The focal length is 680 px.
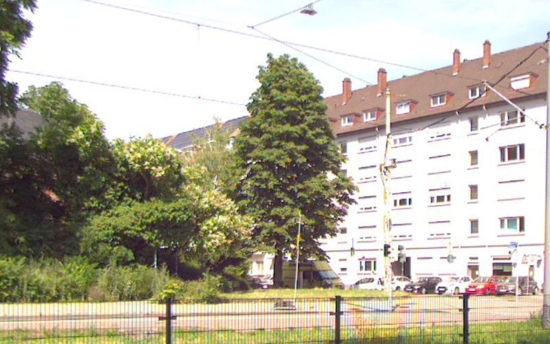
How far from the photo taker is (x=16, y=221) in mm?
35120

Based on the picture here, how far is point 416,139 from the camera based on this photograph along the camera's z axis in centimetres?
6385

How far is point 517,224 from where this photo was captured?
60.7 metres

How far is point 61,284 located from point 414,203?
40011mm

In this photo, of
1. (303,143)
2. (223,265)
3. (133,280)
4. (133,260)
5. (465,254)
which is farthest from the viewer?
(465,254)

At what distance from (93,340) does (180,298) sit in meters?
17.4

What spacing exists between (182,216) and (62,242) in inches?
265

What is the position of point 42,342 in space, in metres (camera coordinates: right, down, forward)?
(-4.64, 3.24, 13.22)

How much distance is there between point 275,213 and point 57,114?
1801 cm

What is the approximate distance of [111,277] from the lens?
32019 mm

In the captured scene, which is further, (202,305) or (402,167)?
(402,167)

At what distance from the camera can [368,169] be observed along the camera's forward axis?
6789 cm

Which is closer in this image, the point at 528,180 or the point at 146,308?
the point at 146,308

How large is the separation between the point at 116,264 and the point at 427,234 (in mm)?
34982

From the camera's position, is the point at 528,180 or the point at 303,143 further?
the point at 528,180

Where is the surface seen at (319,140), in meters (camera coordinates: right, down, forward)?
(3.12, -2.00, 48.21)

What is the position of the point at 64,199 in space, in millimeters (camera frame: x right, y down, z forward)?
(-11541, 1492, 37354)

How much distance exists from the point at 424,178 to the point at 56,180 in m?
36.4

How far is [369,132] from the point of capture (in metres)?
68.3

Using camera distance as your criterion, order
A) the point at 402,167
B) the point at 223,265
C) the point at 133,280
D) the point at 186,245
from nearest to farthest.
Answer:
1. the point at 133,280
2. the point at 186,245
3. the point at 223,265
4. the point at 402,167

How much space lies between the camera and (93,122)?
34981 millimetres

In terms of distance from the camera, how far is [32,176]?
3880 cm

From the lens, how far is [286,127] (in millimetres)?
47140
